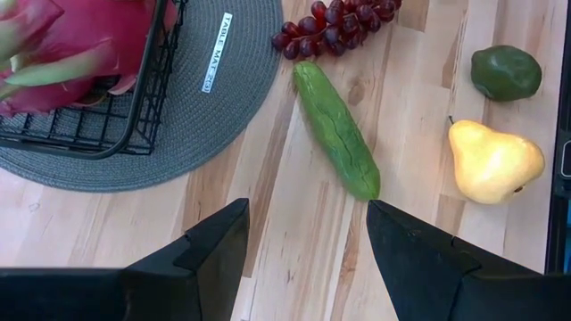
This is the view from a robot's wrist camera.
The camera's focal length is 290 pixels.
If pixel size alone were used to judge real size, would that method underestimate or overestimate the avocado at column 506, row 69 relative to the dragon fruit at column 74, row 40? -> underestimate
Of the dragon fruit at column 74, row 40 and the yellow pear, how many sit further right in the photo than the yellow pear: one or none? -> none
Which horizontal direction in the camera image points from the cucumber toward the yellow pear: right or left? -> right
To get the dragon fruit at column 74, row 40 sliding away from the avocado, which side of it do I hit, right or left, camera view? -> right
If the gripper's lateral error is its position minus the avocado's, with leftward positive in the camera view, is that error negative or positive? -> positive
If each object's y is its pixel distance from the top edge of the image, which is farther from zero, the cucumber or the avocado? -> the cucumber
